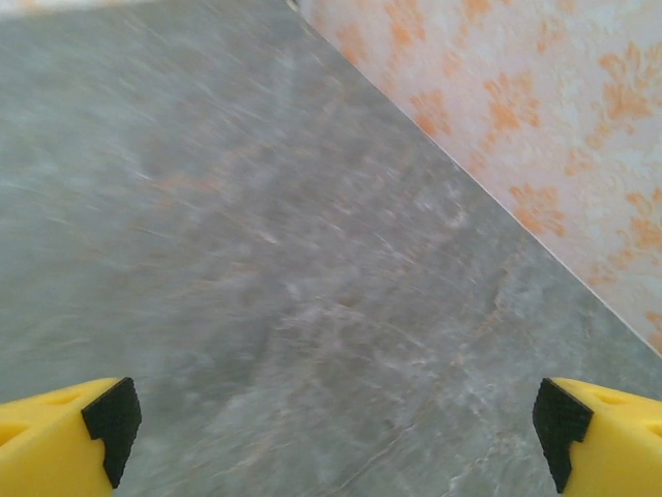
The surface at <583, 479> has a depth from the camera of 3.0 inches.
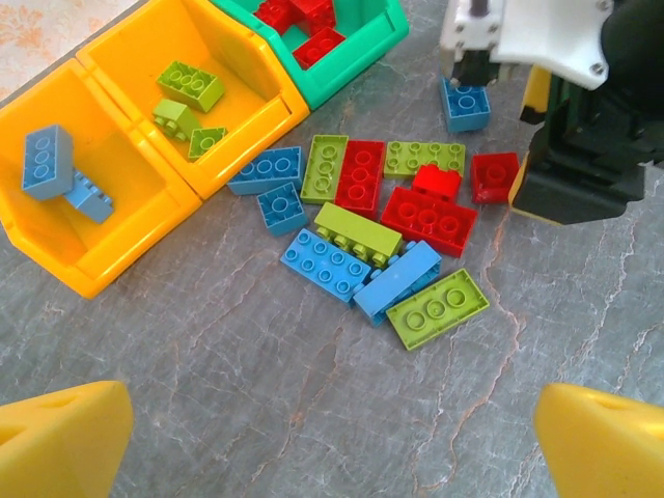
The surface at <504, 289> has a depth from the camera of 11.4 inches.
